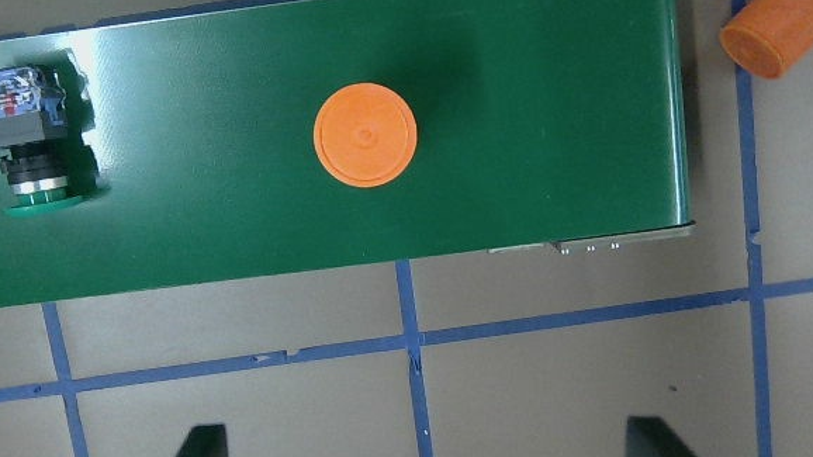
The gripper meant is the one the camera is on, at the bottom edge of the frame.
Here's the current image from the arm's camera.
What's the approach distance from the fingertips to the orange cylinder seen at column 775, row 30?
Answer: In the gripper's forward direction, the gap from the tips to the orange cylinder seen at column 775, row 30 measures 23.9 centimeters.
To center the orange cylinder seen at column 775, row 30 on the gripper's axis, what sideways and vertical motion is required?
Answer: The sideways and vertical offset from the gripper's axis to the orange cylinder seen at column 775, row 30 is 22.3 centimeters to the right and 13.2 centimeters up.
